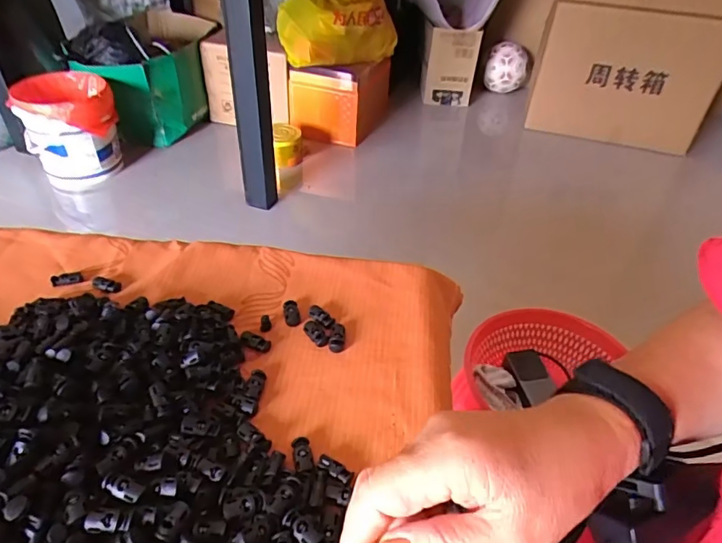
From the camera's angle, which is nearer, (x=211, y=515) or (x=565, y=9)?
(x=211, y=515)

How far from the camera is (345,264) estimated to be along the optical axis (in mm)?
545

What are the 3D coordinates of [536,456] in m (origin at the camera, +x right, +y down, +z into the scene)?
(0.080, 0.085, 0.231)

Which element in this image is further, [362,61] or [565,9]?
[565,9]

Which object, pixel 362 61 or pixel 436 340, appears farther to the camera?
pixel 362 61

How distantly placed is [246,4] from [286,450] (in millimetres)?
994

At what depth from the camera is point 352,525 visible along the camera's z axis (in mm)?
234

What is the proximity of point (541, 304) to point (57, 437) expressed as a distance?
2038 millimetres

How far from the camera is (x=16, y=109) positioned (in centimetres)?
136.1

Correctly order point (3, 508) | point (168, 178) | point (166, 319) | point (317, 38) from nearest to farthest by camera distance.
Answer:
point (3, 508)
point (166, 319)
point (317, 38)
point (168, 178)

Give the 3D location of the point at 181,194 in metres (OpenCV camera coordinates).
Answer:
(-0.636, -0.274, 1.790)

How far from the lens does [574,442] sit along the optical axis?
0.803 ft

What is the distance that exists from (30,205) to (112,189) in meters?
0.259

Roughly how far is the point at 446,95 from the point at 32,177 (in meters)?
1.589

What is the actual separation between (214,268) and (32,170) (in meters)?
1.333

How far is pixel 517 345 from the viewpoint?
84.7 cm

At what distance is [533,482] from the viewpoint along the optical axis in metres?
0.225

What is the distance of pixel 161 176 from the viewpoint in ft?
5.617

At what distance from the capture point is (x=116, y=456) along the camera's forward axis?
0.331 meters

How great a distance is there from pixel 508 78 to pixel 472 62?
0.622 feet

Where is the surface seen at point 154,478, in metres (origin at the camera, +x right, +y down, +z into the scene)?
(-0.135, 0.134, 0.329)

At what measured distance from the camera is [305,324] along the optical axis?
0.467 metres

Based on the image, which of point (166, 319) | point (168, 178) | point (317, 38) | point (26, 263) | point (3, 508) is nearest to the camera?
point (3, 508)
